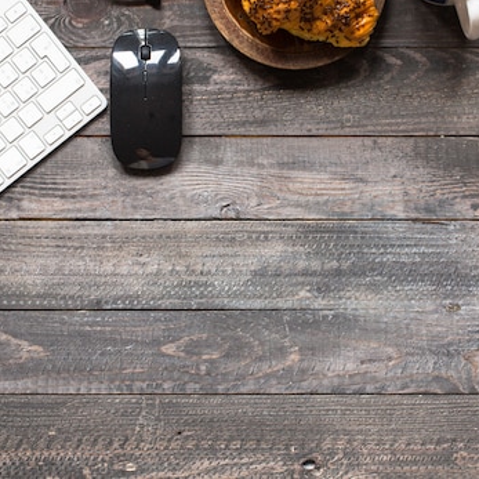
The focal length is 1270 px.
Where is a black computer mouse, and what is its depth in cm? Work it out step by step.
Pixel: (145, 98)
Edge pixels: (145, 29), (147, 169)
Apparent span = √((147 − 145)² + (169 − 29)²) = 140 px
Real span ≈ 10.6 cm
Depth = focal length × real span ÷ apparent span = 1270 × 10.6 ÷ 140 = 96.2 cm
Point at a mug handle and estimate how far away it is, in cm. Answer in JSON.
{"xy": [471, 14], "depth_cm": 93.8}
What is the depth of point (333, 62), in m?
0.99
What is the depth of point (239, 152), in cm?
99.6
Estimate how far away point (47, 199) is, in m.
0.99
